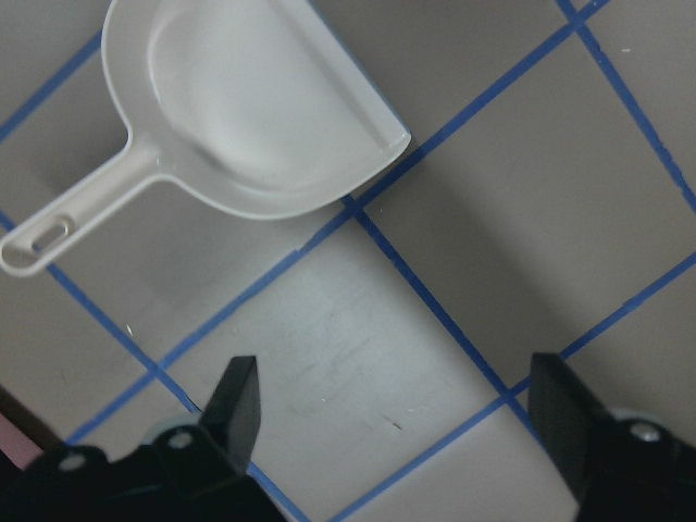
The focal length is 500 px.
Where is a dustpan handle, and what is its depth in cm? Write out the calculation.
Location: (57, 227)
Opposite edges: (66, 191), (93, 228)
Span in the image = √((93 - 66)² + (228 - 191)²) = 46 px
Real span ≈ 3.9 cm
Distance = focal length × real span / span in the image = 500 × 3.9 / 46 = 42.4 cm
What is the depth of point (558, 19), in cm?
42.7
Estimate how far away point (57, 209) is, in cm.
42.6
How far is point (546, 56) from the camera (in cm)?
43.1
